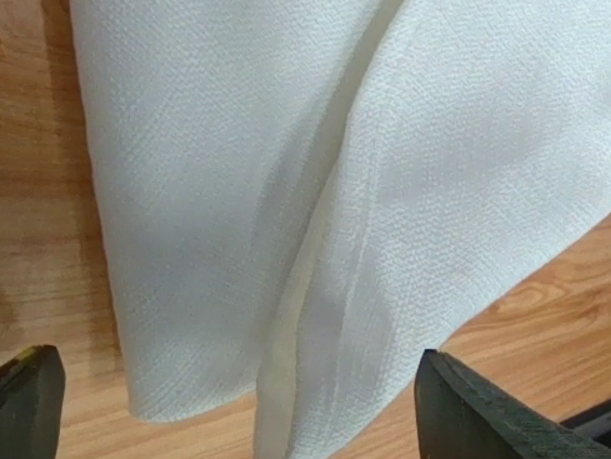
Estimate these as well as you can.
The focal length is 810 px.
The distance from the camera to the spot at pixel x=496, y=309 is 27.2 cm.
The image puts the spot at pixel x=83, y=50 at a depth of 13.2 cm.
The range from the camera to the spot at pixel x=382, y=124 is 18.1 cm.
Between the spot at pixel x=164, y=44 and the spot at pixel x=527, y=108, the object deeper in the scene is the spot at pixel x=527, y=108.
